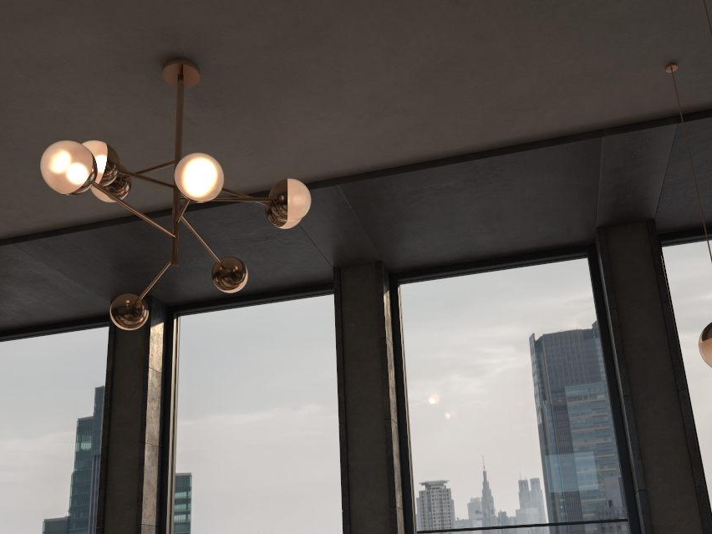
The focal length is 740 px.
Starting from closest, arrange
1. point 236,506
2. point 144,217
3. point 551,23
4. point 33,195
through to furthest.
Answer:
point 144,217 → point 551,23 → point 33,195 → point 236,506

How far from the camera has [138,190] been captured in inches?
179

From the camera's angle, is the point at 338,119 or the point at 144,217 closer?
the point at 144,217

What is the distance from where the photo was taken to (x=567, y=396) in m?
5.08

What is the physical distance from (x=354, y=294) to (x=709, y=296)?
2473 mm

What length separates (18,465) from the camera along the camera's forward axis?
6.04 meters

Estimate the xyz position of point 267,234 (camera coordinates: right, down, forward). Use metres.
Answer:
(-0.60, -0.22, 5.06)

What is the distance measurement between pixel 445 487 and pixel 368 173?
7.37ft

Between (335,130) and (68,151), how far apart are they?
1.76 meters

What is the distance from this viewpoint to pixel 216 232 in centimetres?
500

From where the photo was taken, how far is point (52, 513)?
579cm

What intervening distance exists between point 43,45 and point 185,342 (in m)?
3.13

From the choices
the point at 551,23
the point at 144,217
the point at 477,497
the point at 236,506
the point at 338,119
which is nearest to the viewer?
the point at 144,217

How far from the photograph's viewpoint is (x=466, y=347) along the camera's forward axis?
541cm

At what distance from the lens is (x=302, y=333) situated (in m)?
5.81

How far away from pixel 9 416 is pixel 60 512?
3.38 feet

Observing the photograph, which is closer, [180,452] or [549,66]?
[549,66]

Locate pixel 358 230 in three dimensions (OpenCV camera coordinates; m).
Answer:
(0.01, -0.25, 5.06)

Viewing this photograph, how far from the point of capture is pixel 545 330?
5.30 metres

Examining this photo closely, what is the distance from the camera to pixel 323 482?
5.30m

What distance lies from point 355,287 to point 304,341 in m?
0.64

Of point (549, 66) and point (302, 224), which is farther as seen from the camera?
point (302, 224)

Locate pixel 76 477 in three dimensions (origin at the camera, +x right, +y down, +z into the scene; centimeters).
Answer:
(-228, 171, 586)
